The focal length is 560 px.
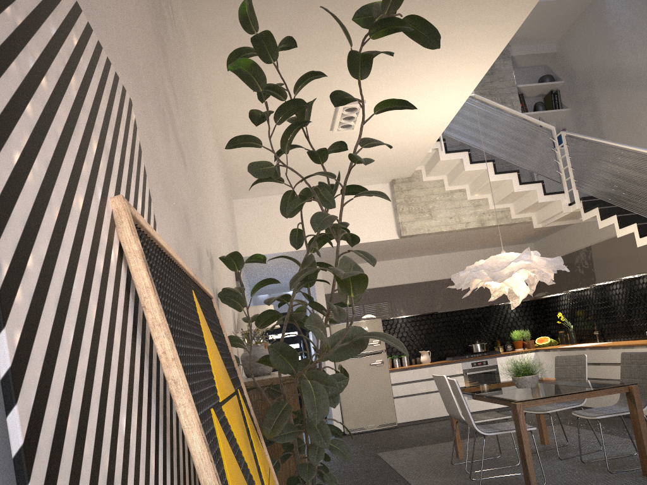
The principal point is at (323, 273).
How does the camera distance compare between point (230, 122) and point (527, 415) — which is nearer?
point (230, 122)

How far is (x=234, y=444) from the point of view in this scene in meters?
1.46

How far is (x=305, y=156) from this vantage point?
6.50 m

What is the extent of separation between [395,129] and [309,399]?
4.55 m

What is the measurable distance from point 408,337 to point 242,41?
257 inches

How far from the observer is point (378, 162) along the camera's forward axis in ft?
23.1

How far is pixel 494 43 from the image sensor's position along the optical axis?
452 centimetres

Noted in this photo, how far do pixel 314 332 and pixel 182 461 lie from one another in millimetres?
832

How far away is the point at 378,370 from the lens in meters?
8.74

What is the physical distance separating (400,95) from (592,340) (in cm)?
543

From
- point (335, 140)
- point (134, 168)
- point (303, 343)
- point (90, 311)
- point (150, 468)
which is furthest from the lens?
point (303, 343)

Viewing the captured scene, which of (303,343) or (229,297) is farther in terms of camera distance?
(303,343)

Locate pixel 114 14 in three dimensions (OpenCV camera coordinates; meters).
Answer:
(-0.56, -0.69, 1.49)

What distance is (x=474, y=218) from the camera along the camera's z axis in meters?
7.83

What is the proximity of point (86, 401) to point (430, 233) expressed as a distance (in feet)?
24.3

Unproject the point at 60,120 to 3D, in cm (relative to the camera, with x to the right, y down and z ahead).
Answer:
(-38, -22, 81)

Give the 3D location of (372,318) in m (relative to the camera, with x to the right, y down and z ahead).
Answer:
(0.81, 0.75, 9.22)

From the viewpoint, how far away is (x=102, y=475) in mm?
662

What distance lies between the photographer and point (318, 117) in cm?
546

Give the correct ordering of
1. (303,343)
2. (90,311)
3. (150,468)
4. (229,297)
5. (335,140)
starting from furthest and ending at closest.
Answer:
(303,343), (335,140), (229,297), (150,468), (90,311)

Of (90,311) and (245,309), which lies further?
(245,309)

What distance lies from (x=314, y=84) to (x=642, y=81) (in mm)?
4502

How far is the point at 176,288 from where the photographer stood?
4.60 feet
